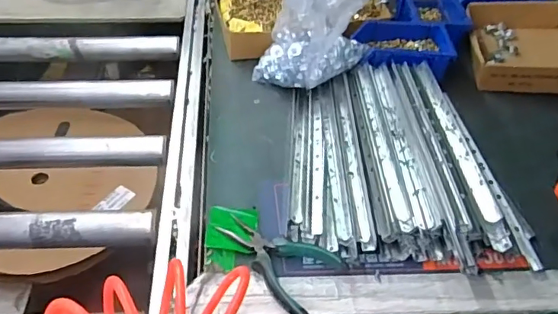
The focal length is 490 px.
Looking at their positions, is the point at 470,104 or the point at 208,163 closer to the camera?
the point at 208,163

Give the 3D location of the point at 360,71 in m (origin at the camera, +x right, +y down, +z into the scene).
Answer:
(0.130, -0.139, 0.793)

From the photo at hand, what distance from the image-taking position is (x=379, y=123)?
70.3cm

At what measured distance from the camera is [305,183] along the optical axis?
2.134 feet

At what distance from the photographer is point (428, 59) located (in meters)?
0.795

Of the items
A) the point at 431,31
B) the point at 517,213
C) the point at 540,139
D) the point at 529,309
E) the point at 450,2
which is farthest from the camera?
the point at 450,2

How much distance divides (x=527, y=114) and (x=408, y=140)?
0.288m

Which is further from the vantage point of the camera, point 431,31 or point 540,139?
point 431,31

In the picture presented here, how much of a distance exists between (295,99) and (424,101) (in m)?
0.195

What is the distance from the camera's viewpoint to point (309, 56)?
2.450ft

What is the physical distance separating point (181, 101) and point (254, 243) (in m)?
0.323

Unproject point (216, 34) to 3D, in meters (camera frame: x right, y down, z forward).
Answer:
(-0.120, -0.233, 0.916)

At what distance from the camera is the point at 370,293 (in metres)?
0.552

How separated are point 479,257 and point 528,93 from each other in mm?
372

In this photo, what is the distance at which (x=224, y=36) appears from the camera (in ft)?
2.886

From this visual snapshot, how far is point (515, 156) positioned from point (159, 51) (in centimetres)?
66.0

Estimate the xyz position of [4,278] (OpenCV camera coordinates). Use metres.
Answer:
(-0.452, 0.199, 0.796)

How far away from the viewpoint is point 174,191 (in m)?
0.670

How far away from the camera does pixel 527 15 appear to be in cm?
95.6

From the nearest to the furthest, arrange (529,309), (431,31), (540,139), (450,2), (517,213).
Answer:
(529,309)
(517,213)
(540,139)
(431,31)
(450,2)

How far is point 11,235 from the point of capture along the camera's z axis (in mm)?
627

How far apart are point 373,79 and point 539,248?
0.325 m

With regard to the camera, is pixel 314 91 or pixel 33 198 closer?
pixel 314 91
